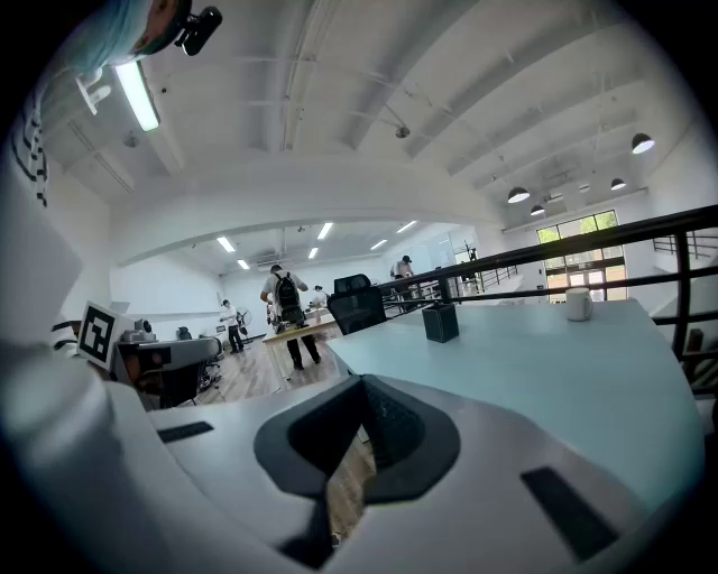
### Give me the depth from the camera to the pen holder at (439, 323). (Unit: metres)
0.56

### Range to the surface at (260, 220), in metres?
2.18

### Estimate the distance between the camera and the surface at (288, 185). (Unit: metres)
2.38

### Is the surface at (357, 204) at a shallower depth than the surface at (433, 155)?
Yes

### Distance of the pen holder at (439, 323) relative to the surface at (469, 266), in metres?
0.63

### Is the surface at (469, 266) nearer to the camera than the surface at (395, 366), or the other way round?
surface at (395, 366)

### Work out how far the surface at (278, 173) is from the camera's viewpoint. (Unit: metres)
2.30

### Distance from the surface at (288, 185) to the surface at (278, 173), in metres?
0.29

